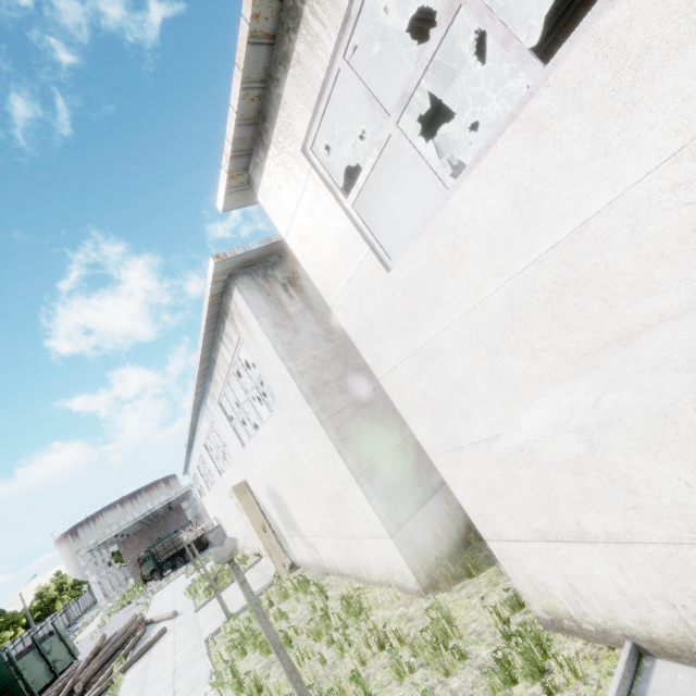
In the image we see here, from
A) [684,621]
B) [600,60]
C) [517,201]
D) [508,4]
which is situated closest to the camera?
[600,60]

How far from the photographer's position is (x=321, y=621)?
8219 millimetres

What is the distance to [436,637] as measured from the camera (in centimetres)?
529

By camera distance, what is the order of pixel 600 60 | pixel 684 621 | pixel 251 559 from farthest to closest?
pixel 251 559
pixel 684 621
pixel 600 60

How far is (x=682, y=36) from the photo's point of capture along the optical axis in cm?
196

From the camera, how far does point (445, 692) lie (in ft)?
15.2

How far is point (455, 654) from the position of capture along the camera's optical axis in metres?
4.88

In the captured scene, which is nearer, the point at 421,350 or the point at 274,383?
the point at 421,350

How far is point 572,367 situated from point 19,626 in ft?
297

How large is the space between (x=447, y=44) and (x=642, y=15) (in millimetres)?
5710

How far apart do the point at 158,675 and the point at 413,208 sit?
55.3 ft

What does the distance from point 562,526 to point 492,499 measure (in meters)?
0.82

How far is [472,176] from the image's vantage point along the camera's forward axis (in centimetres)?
311

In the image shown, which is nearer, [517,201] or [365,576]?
[517,201]

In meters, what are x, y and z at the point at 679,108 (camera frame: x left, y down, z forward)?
(-1.97, -1.43, 2.07)

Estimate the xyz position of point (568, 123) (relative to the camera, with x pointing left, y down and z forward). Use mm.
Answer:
(-1567, -1598, 2477)

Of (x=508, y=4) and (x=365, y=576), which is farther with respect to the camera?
(x=365, y=576)

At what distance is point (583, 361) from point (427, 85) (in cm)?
695

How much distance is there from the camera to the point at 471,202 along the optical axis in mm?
3205

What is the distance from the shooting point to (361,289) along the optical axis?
15.7 ft

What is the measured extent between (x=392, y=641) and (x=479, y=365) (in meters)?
5.20

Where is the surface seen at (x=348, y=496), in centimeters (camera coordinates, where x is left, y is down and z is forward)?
(-1, 328, 768)

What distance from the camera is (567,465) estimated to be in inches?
137
